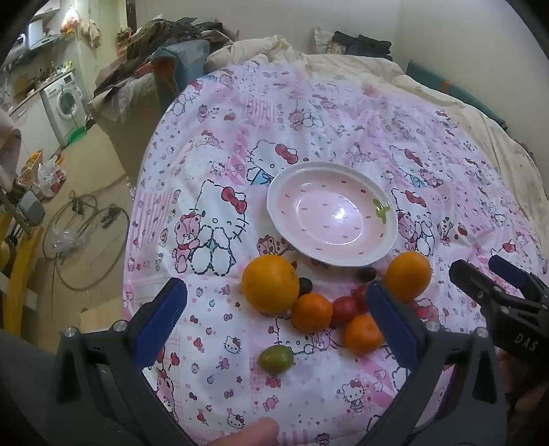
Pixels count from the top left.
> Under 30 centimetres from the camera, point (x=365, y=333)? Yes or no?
Yes.
